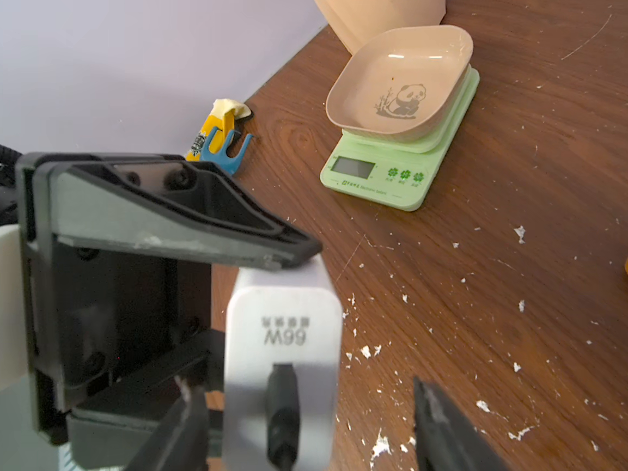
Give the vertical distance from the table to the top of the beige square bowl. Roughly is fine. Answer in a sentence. Measured up from the table, the highest point of the beige square bowl is at 69 millimeters.
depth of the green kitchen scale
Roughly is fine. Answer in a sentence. The depth of the green kitchen scale is 384 millimeters.
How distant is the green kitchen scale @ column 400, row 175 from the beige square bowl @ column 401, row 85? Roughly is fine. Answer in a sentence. The segment joining the beige square bowl @ column 401, row 85 and the green kitchen scale @ column 400, row 175 has a length of 110 millimeters.
